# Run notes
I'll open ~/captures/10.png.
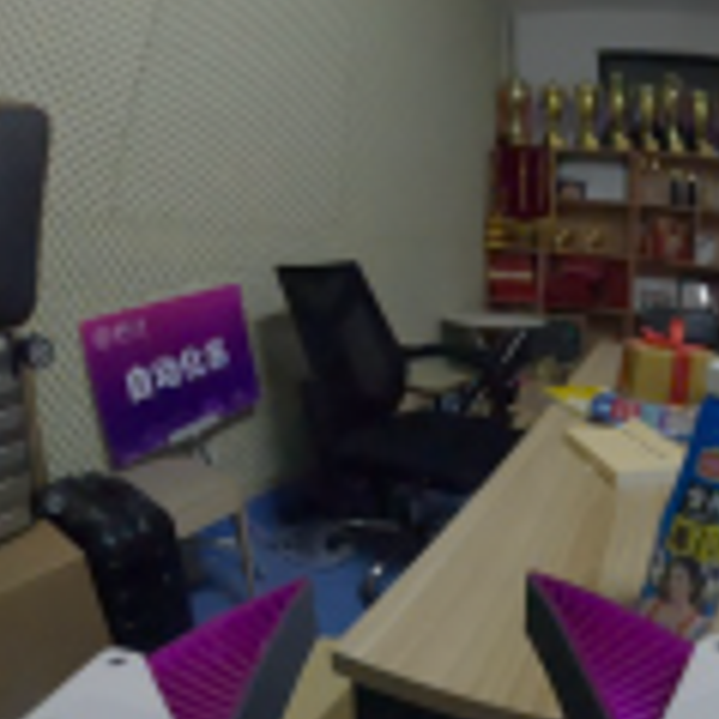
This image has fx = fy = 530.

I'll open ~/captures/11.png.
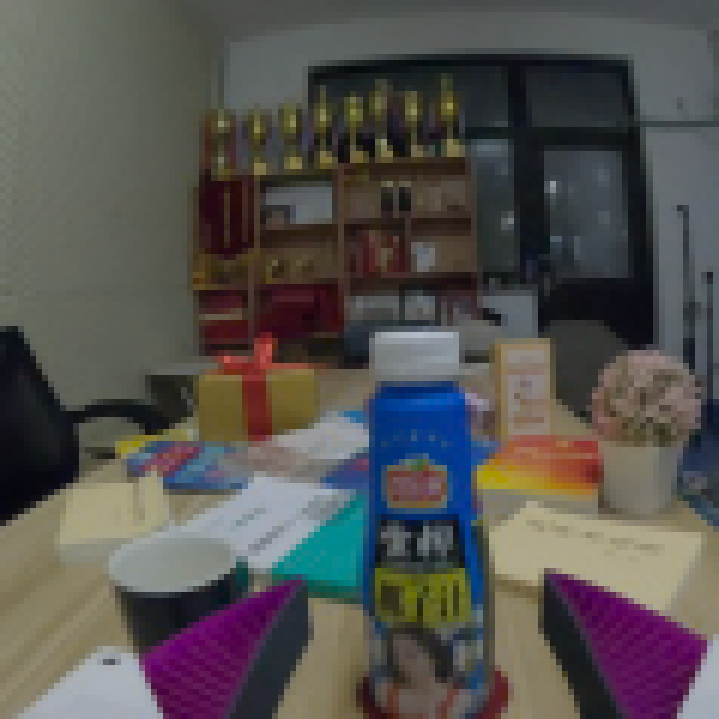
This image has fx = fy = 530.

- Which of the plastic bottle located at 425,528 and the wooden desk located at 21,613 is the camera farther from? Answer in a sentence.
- Comparing the plastic bottle located at 425,528 with the wooden desk located at 21,613, the object at greater depth is the wooden desk.
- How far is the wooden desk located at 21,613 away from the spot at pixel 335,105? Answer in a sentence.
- The Euclidean distance from the wooden desk located at 21,613 to the spot at pixel 335,105 measures 372 cm.
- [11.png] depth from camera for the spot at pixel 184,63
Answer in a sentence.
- The camera sees the spot at pixel 184,63 at a depth of 298 cm.
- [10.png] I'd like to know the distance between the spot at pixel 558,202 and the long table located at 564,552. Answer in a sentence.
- The segment joining the spot at pixel 558,202 and the long table located at 564,552 has a length of 334 cm.
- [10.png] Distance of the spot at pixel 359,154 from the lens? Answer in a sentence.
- The distance from the camera to the spot at pixel 359,154 is 219 cm.
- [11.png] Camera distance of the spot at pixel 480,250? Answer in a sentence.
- The distance between the lens and the spot at pixel 480,250 is 347 cm.
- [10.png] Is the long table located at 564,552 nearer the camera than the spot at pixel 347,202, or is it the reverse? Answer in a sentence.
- Comparing how far the long table located at 564,552 and the spot at pixel 347,202 are from the camera, the nearer is the long table located at 564,552.
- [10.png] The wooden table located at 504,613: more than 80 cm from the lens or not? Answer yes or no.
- no
